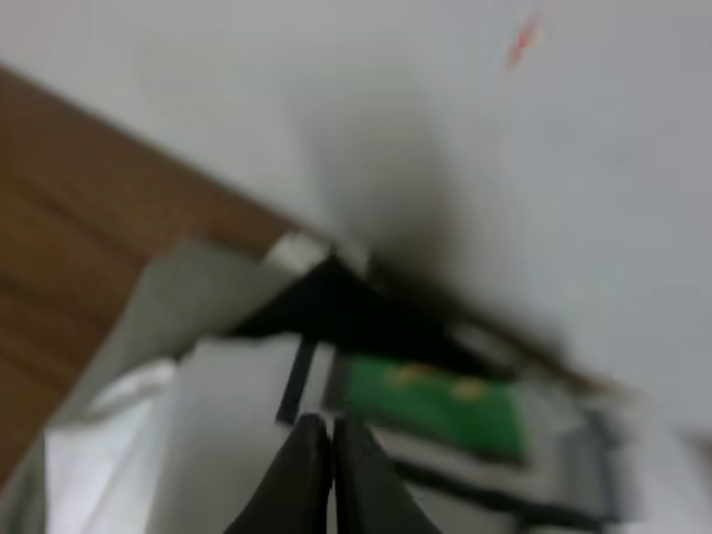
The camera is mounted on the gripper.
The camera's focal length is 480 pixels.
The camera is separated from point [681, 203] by 207 mm.
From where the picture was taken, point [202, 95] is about 295 mm away.
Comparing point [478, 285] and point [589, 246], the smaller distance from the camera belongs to point [589, 246].
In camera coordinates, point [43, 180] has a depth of 313 mm.
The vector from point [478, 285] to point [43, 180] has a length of 295 mm.
